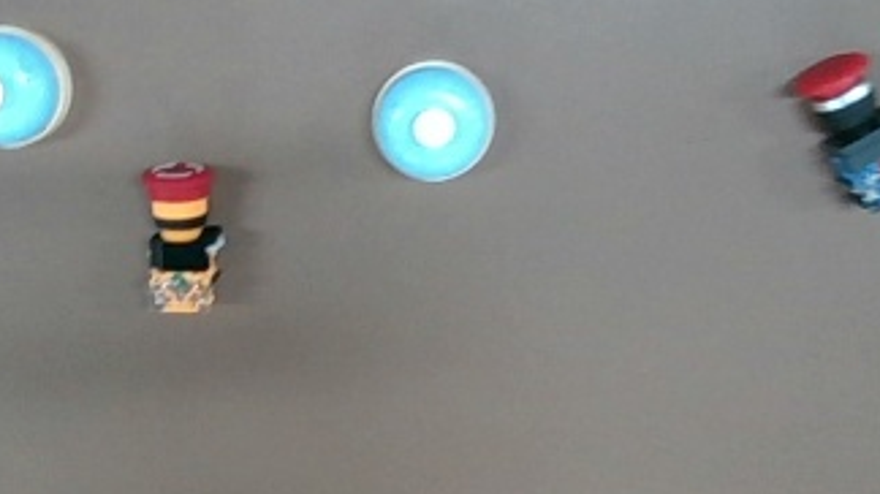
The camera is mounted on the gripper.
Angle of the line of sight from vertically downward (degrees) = 13 deg
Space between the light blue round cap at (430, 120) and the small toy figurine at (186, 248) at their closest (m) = 0.088 metres
